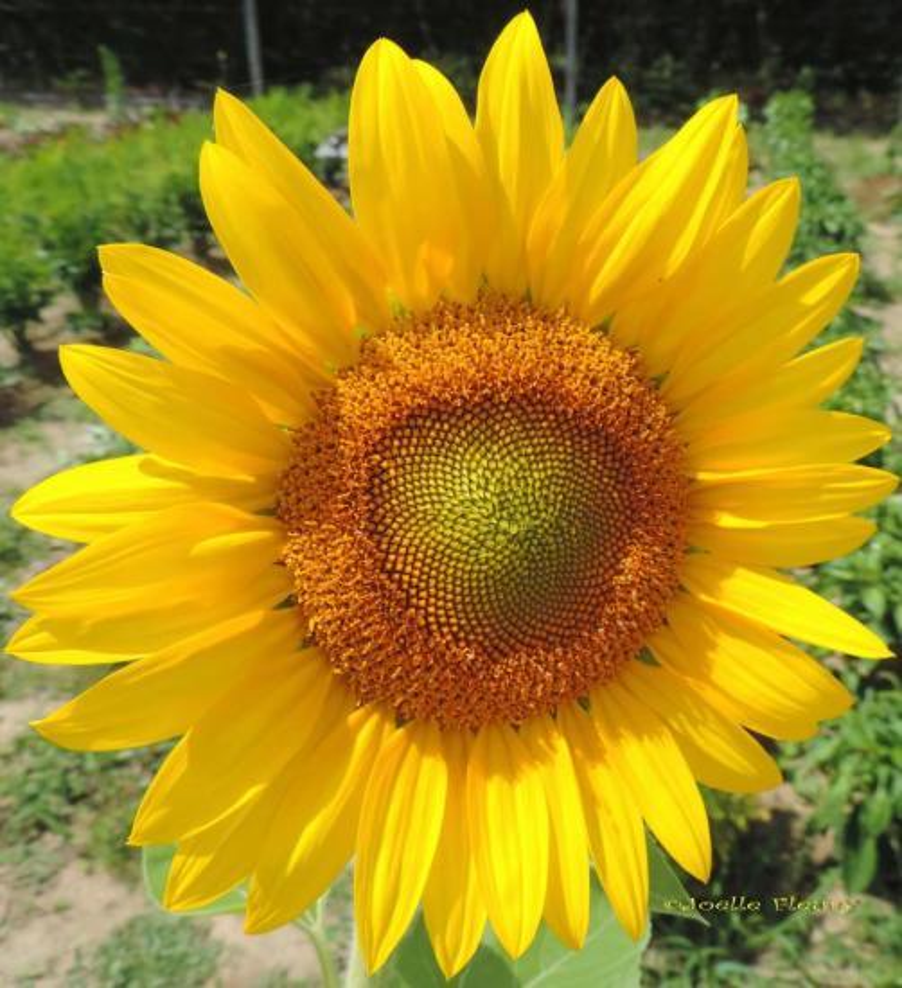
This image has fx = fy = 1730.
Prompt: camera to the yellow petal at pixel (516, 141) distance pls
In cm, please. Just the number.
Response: 32.5

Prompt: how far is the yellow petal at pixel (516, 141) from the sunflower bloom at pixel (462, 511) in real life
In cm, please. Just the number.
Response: 7.3

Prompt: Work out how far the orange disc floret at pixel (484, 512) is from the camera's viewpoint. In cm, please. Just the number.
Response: 34.4

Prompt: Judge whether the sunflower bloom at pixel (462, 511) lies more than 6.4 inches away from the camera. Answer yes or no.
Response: yes

